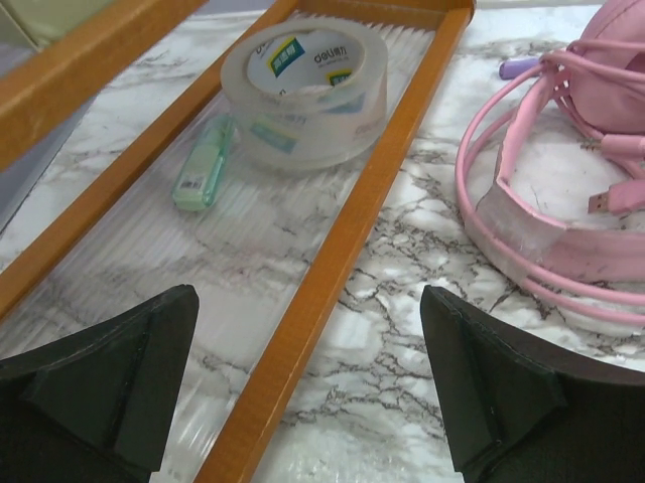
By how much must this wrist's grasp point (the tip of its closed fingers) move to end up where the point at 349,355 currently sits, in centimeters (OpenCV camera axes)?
(1.9, 3.9, 5.8)

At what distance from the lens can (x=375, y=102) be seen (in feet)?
0.840

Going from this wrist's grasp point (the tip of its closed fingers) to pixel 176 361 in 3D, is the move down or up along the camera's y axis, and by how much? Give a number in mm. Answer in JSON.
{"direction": "down", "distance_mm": 19}

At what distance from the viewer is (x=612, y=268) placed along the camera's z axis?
196 mm

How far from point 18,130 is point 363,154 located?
21.3cm

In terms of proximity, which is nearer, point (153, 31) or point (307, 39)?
point (153, 31)

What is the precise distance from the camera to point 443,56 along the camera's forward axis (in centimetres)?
32.0

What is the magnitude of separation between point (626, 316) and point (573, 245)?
4.1cm

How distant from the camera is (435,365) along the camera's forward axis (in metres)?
0.131

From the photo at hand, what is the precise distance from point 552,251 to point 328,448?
0.148 metres

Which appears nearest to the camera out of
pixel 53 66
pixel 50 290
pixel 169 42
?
pixel 53 66

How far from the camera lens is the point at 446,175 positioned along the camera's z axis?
274 millimetres

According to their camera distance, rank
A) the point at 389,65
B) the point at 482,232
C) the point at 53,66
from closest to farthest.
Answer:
1. the point at 53,66
2. the point at 482,232
3. the point at 389,65

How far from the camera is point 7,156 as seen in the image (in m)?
0.082

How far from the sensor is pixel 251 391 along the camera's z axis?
0.178m

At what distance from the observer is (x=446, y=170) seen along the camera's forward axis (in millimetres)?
276

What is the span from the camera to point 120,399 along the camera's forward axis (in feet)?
0.309

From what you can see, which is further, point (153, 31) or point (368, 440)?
point (368, 440)

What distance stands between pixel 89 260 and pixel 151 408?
0.580 feet

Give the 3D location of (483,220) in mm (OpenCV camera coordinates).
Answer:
(85, -14, 213)

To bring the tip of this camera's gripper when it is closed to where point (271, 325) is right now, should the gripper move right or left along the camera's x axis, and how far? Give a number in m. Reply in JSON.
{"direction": "left", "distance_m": 0.023}

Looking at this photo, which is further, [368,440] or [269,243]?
[269,243]

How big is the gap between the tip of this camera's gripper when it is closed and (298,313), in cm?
5.2

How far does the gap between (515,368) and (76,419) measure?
0.087m

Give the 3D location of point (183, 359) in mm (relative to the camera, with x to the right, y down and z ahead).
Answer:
(-49, 39, 136)

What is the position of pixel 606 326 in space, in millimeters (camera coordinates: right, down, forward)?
(147, 42, 204)

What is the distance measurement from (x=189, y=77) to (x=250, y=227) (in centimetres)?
20.5
